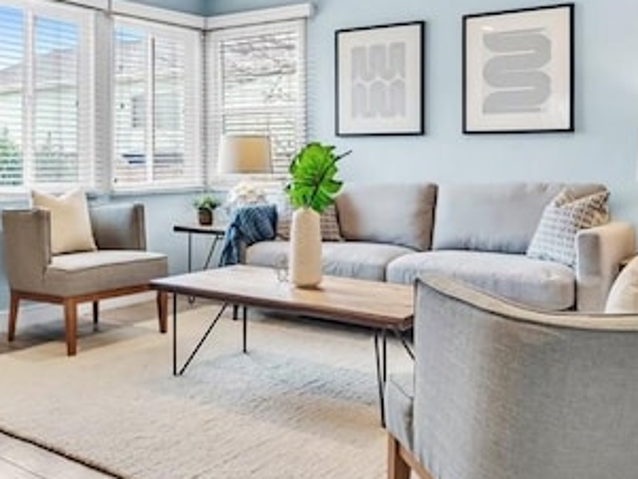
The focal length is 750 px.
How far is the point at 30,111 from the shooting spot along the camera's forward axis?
14.6 ft

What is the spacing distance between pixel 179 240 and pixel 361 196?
4.86ft

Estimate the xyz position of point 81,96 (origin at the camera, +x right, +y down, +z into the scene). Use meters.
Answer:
(-1.60, -0.96, 4.81)

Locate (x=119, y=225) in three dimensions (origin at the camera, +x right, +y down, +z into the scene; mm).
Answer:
(-1242, -85, 4540)

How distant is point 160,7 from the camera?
541 centimetres

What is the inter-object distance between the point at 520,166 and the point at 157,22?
273 centimetres

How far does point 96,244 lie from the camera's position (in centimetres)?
454

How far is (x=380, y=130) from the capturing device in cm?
523

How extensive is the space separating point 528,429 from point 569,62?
354 centimetres

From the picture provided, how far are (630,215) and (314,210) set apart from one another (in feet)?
6.66

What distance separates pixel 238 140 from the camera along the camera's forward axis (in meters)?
4.90

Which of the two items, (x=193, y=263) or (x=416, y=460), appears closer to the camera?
(x=416, y=460)

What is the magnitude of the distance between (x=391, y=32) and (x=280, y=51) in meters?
0.91

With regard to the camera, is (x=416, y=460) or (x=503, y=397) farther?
(x=416, y=460)

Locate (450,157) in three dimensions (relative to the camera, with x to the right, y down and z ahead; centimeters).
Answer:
(83, -54, 503)

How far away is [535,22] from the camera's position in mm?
4636

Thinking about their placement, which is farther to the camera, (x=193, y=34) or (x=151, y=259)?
(x=193, y=34)

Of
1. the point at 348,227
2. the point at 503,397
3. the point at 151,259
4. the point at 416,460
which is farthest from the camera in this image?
the point at 348,227

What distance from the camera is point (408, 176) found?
5.19 meters

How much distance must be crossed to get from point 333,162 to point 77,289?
155 centimetres

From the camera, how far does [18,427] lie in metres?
2.84

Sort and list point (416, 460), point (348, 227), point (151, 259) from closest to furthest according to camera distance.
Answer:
point (416, 460) < point (151, 259) < point (348, 227)

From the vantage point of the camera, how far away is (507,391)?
1506mm
